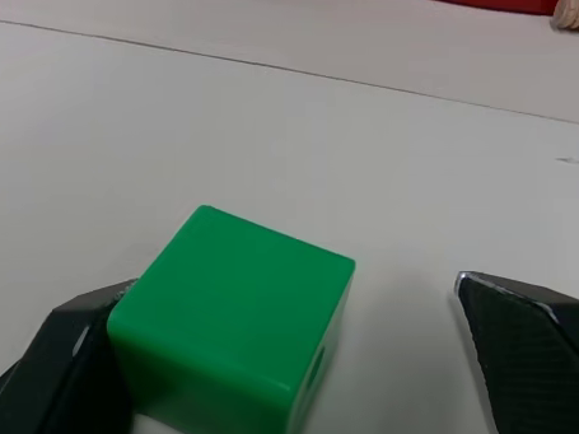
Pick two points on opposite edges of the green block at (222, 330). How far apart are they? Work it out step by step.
True size ≈ 3.7 cm
Opposite edges: (181, 430), (266, 227)
Apparent size = √((266 - 181)² + (430 - 227)²) = 220 px
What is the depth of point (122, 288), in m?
0.085
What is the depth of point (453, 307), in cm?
10.7
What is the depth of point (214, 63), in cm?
17.9
